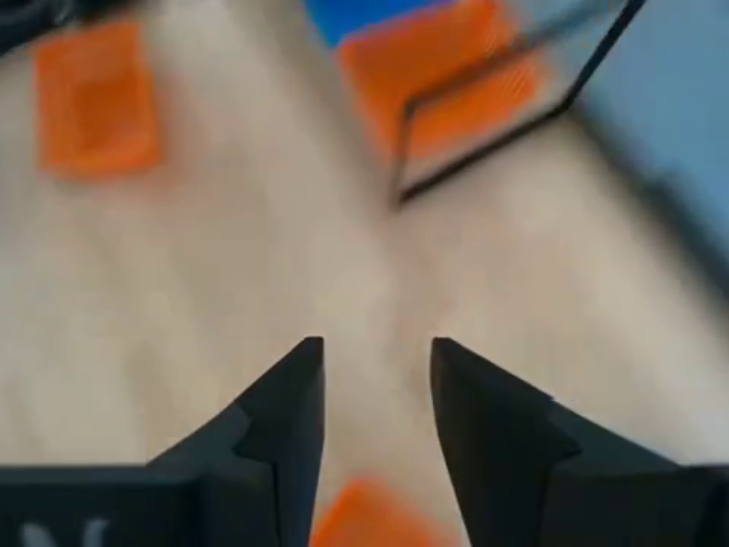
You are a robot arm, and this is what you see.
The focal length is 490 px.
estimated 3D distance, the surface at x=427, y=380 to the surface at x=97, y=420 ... 0.329 m
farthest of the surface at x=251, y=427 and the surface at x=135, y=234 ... the surface at x=135, y=234
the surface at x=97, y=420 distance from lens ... 0.477 m
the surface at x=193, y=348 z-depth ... 0.490 m
